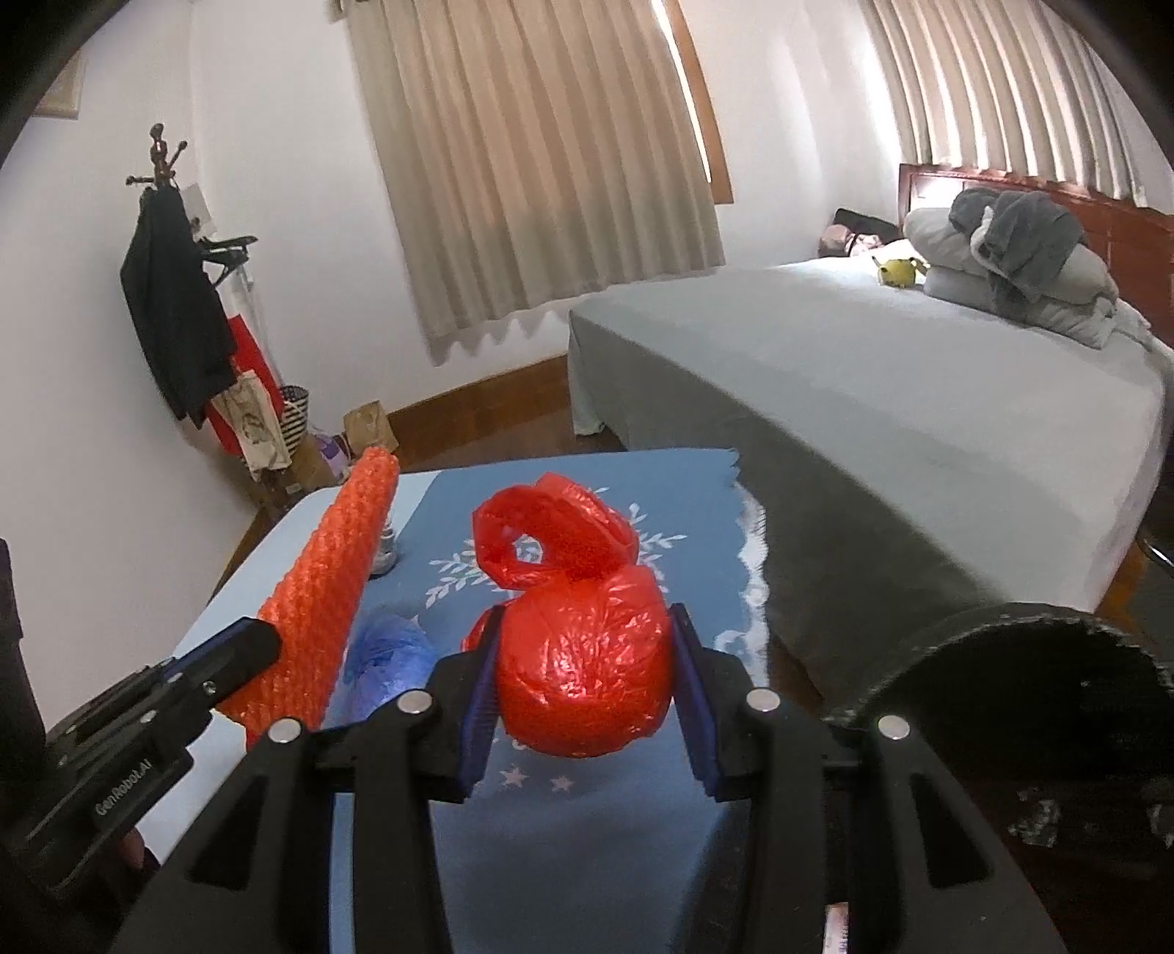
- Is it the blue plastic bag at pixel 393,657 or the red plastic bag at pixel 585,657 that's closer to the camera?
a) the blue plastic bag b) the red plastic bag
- b) the red plastic bag
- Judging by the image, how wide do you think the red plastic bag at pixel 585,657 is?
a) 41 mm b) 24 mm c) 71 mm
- a) 41 mm
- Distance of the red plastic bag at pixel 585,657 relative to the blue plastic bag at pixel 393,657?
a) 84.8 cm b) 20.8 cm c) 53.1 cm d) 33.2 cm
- b) 20.8 cm
